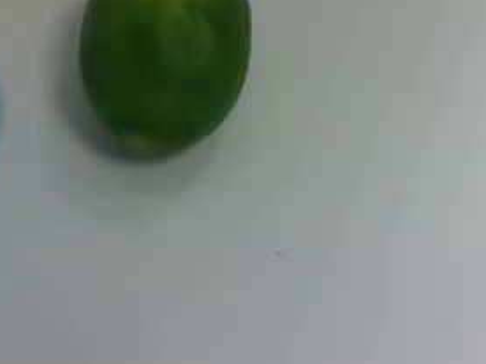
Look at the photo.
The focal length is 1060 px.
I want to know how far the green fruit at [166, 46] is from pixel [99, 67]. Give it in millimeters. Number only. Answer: 21
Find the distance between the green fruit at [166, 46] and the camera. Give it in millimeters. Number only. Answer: 280
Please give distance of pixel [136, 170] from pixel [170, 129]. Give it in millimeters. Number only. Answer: 21
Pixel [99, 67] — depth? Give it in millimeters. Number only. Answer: 288
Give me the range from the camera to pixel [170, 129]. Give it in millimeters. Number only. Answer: 288
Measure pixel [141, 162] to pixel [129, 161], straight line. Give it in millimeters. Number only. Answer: 3
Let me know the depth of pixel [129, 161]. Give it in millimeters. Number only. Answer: 303
